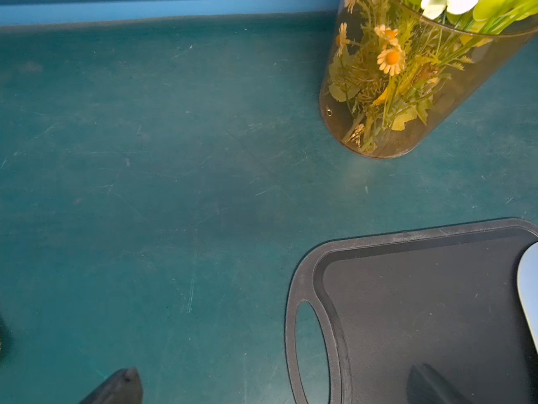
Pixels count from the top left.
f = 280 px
<question>How far is it from the fingertips to the black cutting board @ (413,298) in centimeters?</question>
<answer>The gap is 23.9 centimeters.</answer>
